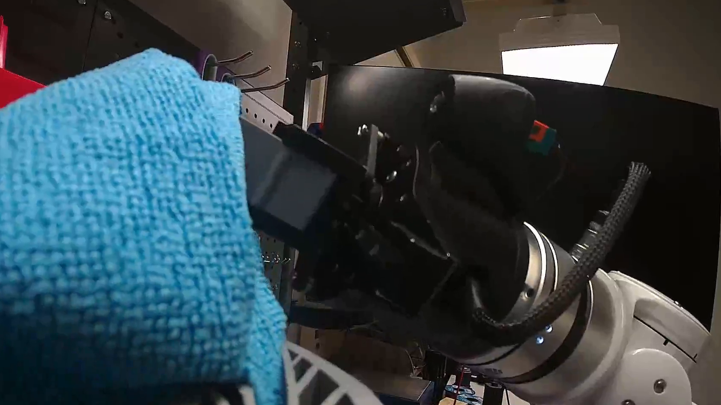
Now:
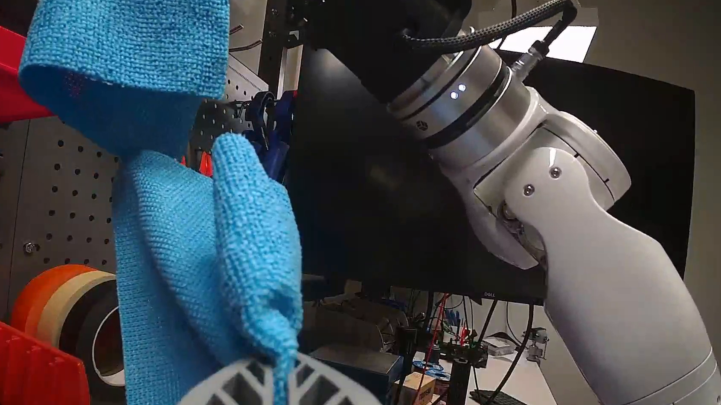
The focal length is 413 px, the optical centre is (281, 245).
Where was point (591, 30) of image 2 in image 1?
[612, 48]
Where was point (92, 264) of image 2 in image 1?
hidden
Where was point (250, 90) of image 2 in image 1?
[274, 121]
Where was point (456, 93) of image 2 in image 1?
moved
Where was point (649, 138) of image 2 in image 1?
[675, 159]
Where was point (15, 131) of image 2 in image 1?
hidden
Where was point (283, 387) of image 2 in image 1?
on the gripper
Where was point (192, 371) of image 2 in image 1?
out of view
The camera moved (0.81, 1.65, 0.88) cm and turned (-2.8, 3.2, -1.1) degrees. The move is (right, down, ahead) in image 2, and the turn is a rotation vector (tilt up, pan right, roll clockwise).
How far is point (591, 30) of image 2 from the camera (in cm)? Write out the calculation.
In image 1: (612, 48)
Lens distortion: too large to triangulate
Depth by eye ≈ 86.7 cm
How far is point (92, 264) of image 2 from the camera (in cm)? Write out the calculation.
In image 1: hidden, so can't triangulate
Depth by eye ≈ 47.3 cm
